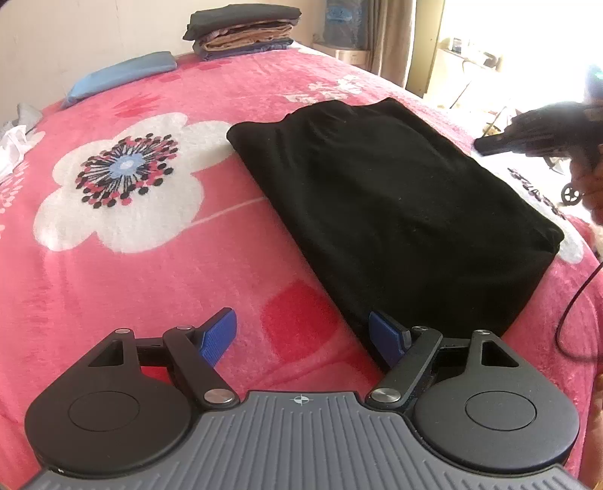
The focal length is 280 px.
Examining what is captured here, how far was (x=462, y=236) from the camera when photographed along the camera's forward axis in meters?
0.183

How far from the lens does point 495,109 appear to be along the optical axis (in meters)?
1.606

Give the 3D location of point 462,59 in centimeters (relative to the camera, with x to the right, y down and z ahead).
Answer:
(99.0, -115.9, 124.2)

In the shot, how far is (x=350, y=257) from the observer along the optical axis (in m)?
0.178

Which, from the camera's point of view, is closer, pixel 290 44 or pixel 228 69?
pixel 228 69

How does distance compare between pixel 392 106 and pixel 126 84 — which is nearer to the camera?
pixel 392 106

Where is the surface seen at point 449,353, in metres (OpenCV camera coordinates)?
(0.052, 0.038, 0.086)

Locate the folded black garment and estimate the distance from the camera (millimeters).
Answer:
(392, 211), 197 millimeters

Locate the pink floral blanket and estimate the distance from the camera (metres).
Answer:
(151, 279), 0.172 metres

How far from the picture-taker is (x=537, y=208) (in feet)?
0.775

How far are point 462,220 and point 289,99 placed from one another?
0.272 m

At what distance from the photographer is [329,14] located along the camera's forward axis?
1150mm

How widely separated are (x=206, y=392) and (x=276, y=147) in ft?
0.704

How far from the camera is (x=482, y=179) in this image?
9.06 inches

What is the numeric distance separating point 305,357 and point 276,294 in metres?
0.044

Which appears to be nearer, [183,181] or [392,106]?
[183,181]

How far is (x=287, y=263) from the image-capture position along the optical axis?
18.7cm

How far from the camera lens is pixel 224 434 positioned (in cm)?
4.9

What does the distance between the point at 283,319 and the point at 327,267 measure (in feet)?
0.138
